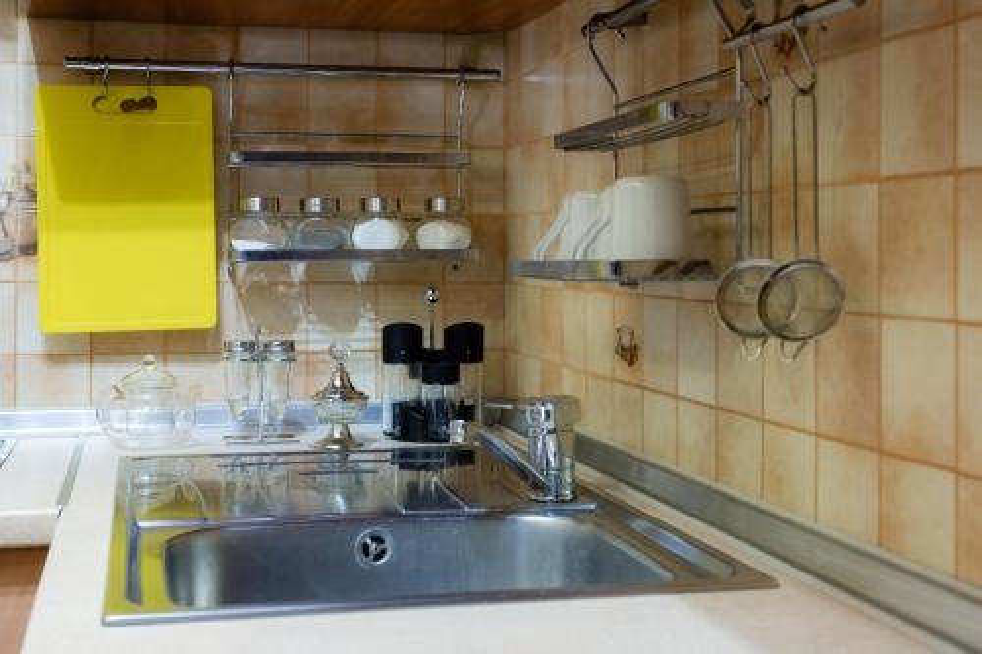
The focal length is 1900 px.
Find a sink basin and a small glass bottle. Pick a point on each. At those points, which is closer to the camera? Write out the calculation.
Sink basin: pixel (376, 535), depth: about 189.6 cm
Small glass bottle: pixel (399, 374), depth: about 227.8 cm
Depths: 189.6 < 227.8
Answer: sink basin
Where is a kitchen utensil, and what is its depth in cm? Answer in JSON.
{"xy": [802, 279], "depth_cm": 157.4}
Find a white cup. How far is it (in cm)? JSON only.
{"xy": [641, 220], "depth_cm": 171.7}
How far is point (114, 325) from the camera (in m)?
2.308
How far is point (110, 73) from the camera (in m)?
2.317
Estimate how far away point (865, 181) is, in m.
1.589
